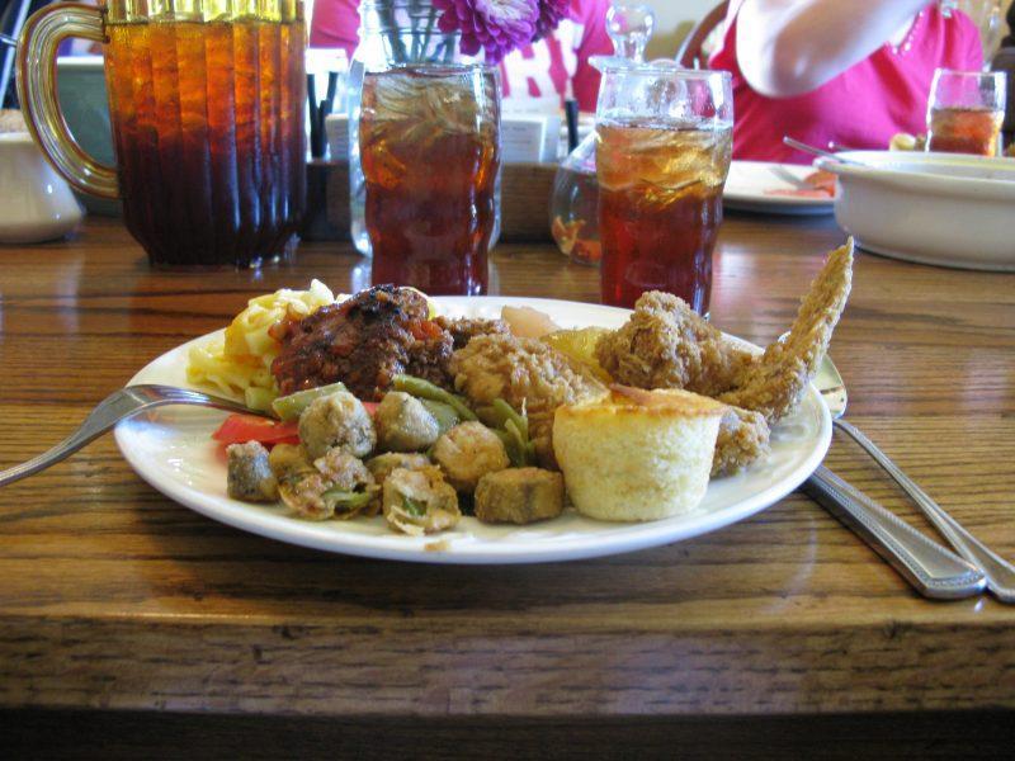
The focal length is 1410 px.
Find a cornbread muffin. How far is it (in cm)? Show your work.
Pixel: (637, 452)
Edges: (560, 464), (714, 439)
Apparent span = √((714 − 560)² + (464 − 439)²) = 156 px
Physical span ≈ 5.4 cm
Distance = focal length × physical span ÷ apparent span = 1410 × 5.4 ÷ 156 = 48.8 cm
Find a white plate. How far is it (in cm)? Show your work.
Pixel: (471, 540)
Edges: (131, 464), (796, 485)
Apparent span = √((796 − 131)² + (485 − 464)²) = 665 px
Physical span ≈ 23.2 cm
Distance = focal length × physical span ÷ apparent span = 1410 × 23.2 ÷ 665 = 49.2 cm
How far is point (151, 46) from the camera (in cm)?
84.6
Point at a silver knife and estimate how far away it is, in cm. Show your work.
Pixel: (896, 540)
Edges: (808, 478), (973, 595)
Apparent span = √((973 − 808)² + (595 − 478)²) = 202 px
Physical span ≈ 7.2 cm
Distance = focal length × physical span ÷ apparent span = 1410 × 7.2 ÷ 202 = 50.3 cm
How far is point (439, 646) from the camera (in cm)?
45.5
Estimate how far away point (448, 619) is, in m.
0.460
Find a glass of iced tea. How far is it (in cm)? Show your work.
Pixel: (660, 178)
Edges: (655, 289), (667, 61)
Apparent span = √((667 − 655)² + (289 − 61)²) = 228 px
Physical span ≈ 12.7 cm
Distance = focal length × physical span ÷ apparent span = 1410 × 12.7 ÷ 228 = 78.5 cm
